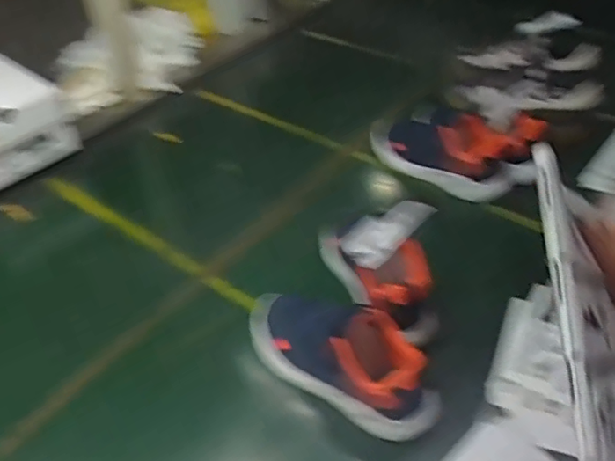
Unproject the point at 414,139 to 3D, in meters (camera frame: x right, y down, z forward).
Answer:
(0.187, -0.159, 0.982)

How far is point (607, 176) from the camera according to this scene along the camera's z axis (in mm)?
630

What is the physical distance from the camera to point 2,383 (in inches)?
31.01

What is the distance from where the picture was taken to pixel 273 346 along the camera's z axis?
62.0cm

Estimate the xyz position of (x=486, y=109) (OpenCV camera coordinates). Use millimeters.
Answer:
(268, -181, 846)

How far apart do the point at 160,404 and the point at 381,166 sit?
503 mm

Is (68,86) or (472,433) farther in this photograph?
(68,86)

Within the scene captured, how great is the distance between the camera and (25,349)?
31.69 inches

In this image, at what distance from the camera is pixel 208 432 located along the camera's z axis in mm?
813

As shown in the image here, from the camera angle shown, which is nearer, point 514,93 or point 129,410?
point 129,410

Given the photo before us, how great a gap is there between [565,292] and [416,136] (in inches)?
29.91

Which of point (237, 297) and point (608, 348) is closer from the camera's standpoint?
point (608, 348)

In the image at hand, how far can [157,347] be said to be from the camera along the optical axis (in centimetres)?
82.8

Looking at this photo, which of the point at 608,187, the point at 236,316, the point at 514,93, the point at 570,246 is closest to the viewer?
the point at 570,246

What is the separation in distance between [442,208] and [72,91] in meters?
0.74

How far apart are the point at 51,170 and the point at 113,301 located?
0.25m

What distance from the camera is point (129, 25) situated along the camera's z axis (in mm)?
992

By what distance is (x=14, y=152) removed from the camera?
2.755 ft

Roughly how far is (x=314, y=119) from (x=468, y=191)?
1.308 ft

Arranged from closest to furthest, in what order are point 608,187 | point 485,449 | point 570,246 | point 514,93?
point 570,246 → point 485,449 → point 608,187 → point 514,93

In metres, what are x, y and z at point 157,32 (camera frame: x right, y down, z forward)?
(-0.318, -0.418, 1.181)

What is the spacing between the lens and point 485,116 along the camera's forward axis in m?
0.84

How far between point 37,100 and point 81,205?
175mm
